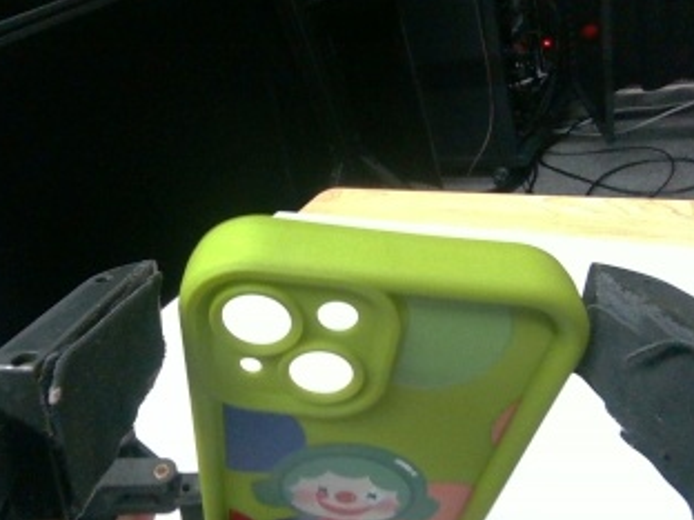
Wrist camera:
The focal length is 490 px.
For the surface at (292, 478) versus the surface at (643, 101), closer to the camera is the surface at (292, 478).
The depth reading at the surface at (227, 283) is 79 mm.
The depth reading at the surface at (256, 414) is 102 mm.
